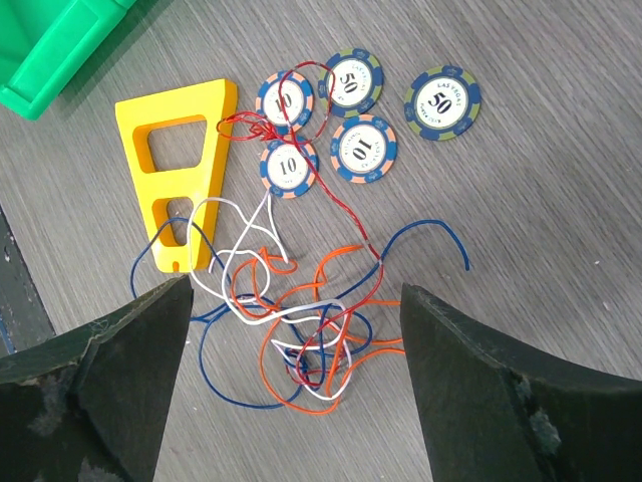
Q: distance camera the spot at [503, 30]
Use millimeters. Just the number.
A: 228
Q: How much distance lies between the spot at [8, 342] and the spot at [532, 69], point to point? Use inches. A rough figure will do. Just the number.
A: 19
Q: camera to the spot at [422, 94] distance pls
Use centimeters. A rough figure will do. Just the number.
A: 24
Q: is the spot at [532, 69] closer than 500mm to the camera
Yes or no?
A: yes
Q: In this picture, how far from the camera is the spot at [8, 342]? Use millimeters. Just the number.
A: 392
